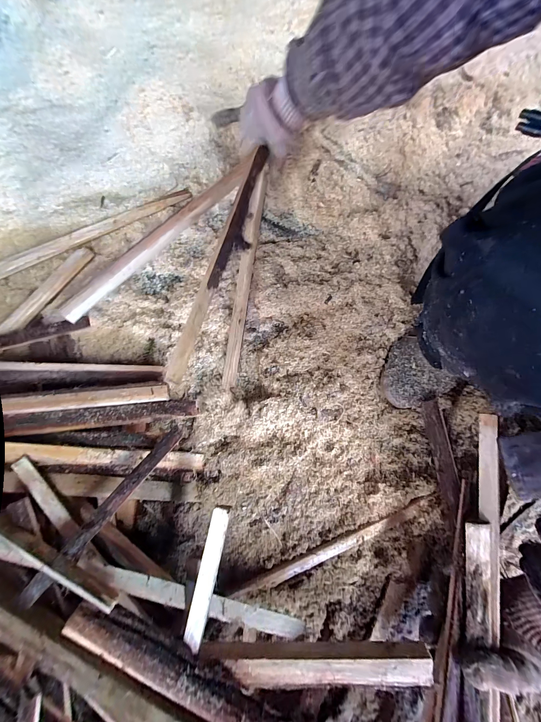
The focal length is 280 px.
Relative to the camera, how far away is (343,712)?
0.34 metres

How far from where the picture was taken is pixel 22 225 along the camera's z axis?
442 millimetres

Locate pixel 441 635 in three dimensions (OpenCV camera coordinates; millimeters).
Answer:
(184, 295, 297)

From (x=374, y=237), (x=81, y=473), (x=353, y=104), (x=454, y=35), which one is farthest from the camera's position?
(x=374, y=237)

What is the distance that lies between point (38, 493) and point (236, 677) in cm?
28.7

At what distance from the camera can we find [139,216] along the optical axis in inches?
17.22

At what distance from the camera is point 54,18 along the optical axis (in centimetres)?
49.9

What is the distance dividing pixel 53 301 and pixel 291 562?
489 millimetres

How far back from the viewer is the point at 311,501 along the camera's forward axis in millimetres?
375

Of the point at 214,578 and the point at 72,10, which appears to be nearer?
the point at 214,578

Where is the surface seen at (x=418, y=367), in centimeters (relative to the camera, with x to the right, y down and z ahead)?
(19.9, 0.8, 37.3)

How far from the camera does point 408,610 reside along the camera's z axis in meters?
0.35

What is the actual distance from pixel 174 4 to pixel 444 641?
1046mm

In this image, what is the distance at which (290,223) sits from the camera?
462 mm

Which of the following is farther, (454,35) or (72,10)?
(72,10)

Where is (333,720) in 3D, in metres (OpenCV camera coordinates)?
(0.076, 0.435, 0.335)

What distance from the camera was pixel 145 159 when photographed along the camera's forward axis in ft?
1.50

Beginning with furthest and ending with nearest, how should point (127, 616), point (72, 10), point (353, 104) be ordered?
point (72, 10) > point (353, 104) > point (127, 616)

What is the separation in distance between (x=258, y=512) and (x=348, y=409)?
18.8 centimetres

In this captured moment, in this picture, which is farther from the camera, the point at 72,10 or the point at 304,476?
the point at 72,10

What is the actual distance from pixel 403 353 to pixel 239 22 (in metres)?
0.65

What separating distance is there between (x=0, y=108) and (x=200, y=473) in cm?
68.1

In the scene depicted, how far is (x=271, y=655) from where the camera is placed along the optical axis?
282 mm
